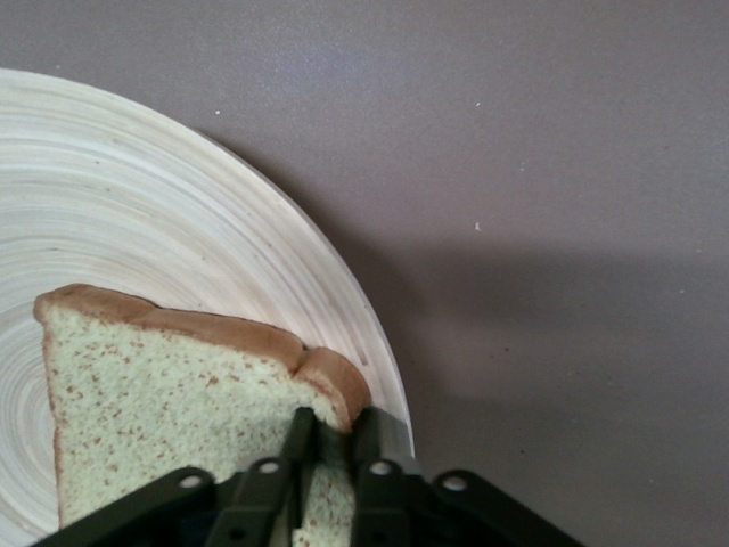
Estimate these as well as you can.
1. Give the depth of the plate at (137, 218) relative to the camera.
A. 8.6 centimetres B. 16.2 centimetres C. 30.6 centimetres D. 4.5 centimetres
B. 16.2 centimetres
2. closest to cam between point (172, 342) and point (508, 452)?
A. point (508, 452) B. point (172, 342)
B. point (172, 342)
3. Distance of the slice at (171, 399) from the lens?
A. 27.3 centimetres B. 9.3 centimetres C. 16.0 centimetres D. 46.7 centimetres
C. 16.0 centimetres
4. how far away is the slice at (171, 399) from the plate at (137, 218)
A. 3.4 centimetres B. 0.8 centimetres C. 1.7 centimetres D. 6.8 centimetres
D. 6.8 centimetres
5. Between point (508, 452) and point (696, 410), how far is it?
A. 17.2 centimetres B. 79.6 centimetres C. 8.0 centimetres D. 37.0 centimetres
C. 8.0 centimetres
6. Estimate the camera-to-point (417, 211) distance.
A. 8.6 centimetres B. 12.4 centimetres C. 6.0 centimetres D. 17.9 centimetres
D. 17.9 centimetres
